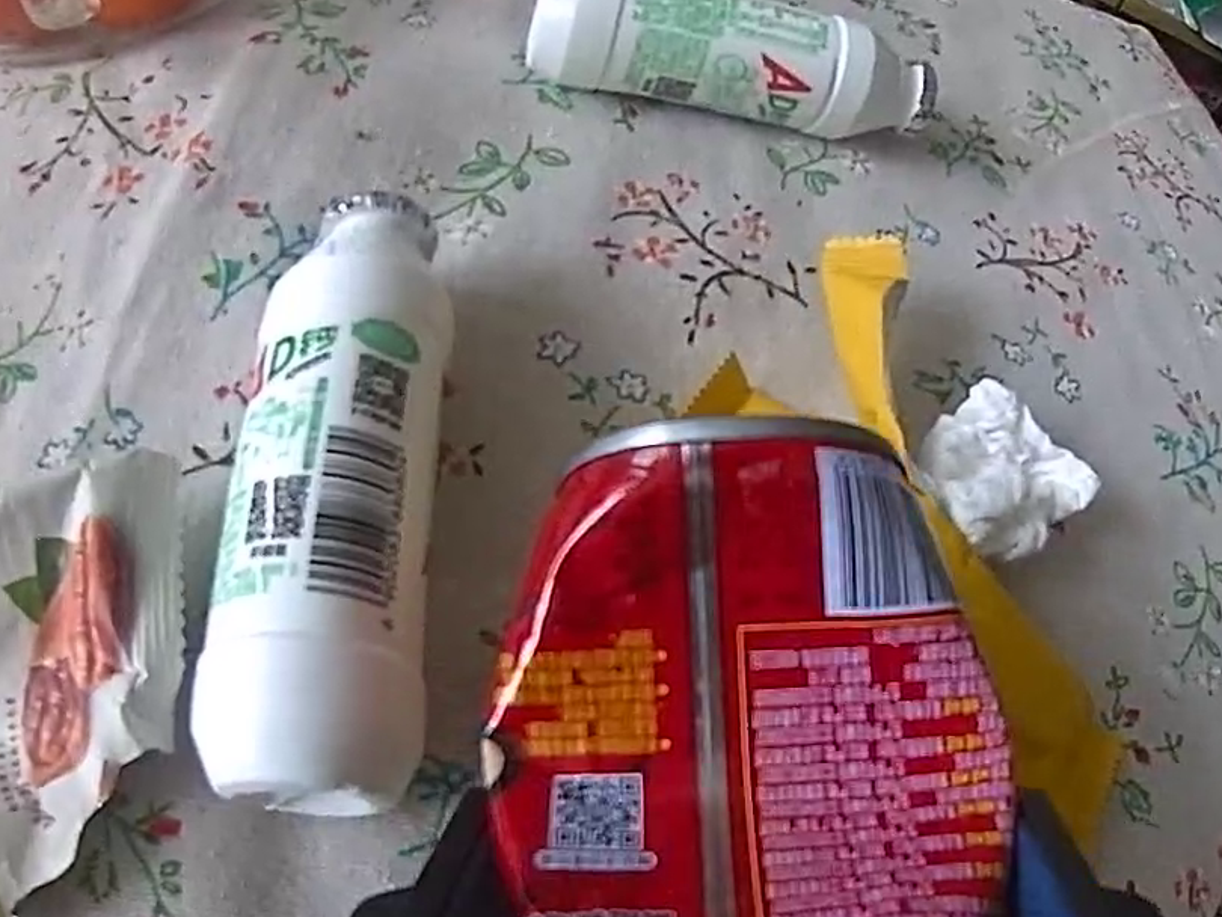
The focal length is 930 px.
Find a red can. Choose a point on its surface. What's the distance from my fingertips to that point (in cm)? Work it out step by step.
Where the fingertips would meet: at (750, 820), depth ≈ 13.1 cm
Red can: at (758, 777), depth ≈ 9.9 cm
Forward = object depth - fingertip depth = 9.9 - 13.1 = -3.2 cm
Right of the fingertips ≈ 0.1 cm
Down from the fingertips ≈ -1.3 cm
Total distance = √(forward² + right² + down²) = √((-3.2)² + 0.1² + (-1.3)²) = 3.5 cm
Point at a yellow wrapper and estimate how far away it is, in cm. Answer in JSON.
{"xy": [1029, 671], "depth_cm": 18.9}
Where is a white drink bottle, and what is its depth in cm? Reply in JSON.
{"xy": [320, 551], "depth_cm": 12.7}
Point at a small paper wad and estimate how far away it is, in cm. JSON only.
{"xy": [1007, 483], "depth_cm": 19.6}
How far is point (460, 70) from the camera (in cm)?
22.1
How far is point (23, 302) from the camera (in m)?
0.151
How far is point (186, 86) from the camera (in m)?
0.185
